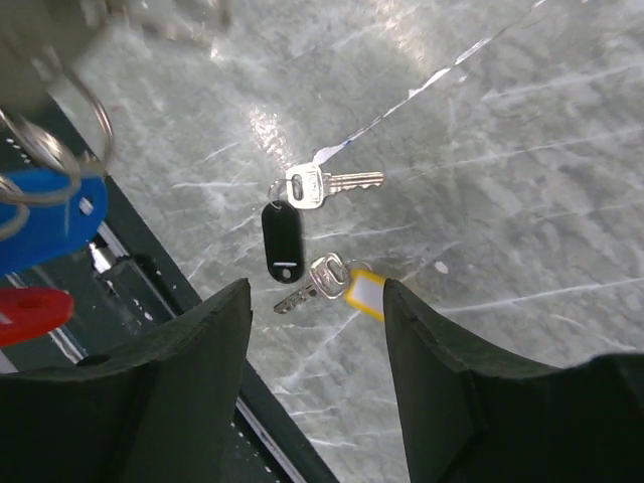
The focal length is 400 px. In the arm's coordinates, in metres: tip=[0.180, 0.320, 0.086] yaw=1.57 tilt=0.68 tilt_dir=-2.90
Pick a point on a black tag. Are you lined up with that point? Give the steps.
Black tag: pixel (280, 221)
Going straight down, the gripper lands at: (347, 243)
Error right in the picture: about -0.038 m
Error up in the picture: about 0.012 m
Picture right, in the arm's axes = (cos(yaw), sin(yaw)) = (cos(1.57), sin(1.57)) = (0.001, 1.000)
Picture up, in the arm's axes = (-sin(yaw), cos(yaw)) = (-1.000, 0.001)
Move = error right * picture right + error up * picture up = -0.038 * (0.001, 1.000) + 0.012 * (-1.000, 0.001) = (-0.012, -0.038) m
Goal = tip + move = (0.180, 0.320) + (-0.012, -0.038) = (0.168, 0.282) m
Distance to move = sqrt((-0.012)^2 + (-0.038)^2) = 0.040 m
Lined up (within 0.02 m)? 0.040 >= 0.02, so no
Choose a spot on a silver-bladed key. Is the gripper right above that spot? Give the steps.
Silver-bladed key: pixel (309, 185)
Going straight down, the gripper lands at: (347, 243)
Error right in the picture: about -0.022 m
Error up in the picture: about 0.032 m
Picture right, in the arm's axes = (cos(yaw), sin(yaw)) = (cos(1.57), sin(1.57)) = (0.001, 1.000)
Picture up, in the arm's axes = (-sin(yaw), cos(yaw)) = (-1.000, 0.001)
Move = error right * picture right + error up * picture up = -0.022 * (0.001, 1.000) + 0.032 * (-1.000, 0.001) = (-0.032, -0.022) m
Goal = tip + move = (0.180, 0.320) + (-0.032, -0.022) = (0.148, 0.298) m
Distance to move = sqrt((-0.032)^2 + (-0.022)^2) = 0.039 m
Lined up (within 0.02 m)? 0.039 >= 0.02, so no
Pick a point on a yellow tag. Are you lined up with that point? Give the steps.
Yellow tag: pixel (365, 292)
Going straight down, the gripper lands at: (347, 243)
Error right in the picture: about 0.011 m
Error up in the picture: about -0.026 m
Picture right, in the arm's axes = (cos(yaw), sin(yaw)) = (cos(1.57), sin(1.57)) = (0.001, 1.000)
Picture up, in the arm's axes = (-sin(yaw), cos(yaw)) = (-1.000, 0.001)
Move = error right * picture right + error up * picture up = 0.011 * (0.001, 1.000) + (-0.026) * (-1.000, 0.001) = (0.026, 0.011) m
Goal = tip + move = (0.180, 0.320) + (0.026, 0.011) = (0.206, 0.331) m
Distance to move = sqrt(0.026^2 + 0.011^2) = 0.028 m
Lined up (within 0.02 m)? 0.028 >= 0.02, so no
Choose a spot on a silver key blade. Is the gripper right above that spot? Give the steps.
Silver key blade: pixel (336, 183)
Going straight down, the gripper lands at: (347, 243)
Error right in the picture: about -0.007 m
Error up in the picture: about 0.033 m
Picture right, in the arm's axes = (cos(yaw), sin(yaw)) = (cos(1.57), sin(1.57)) = (0.001, 1.000)
Picture up, in the arm's axes = (-sin(yaw), cos(yaw)) = (-1.000, 0.001)
Move = error right * picture right + error up * picture up = -0.007 * (0.001, 1.000) + 0.033 * (-1.000, 0.001) = (-0.033, -0.007) m
Goal = tip + move = (0.180, 0.320) + (-0.033, -0.007) = (0.147, 0.313) m
Distance to move = sqrt((-0.033)^2 + (-0.007)^2) = 0.034 m
Lined up (within 0.02 m)? 0.034 >= 0.02, so no
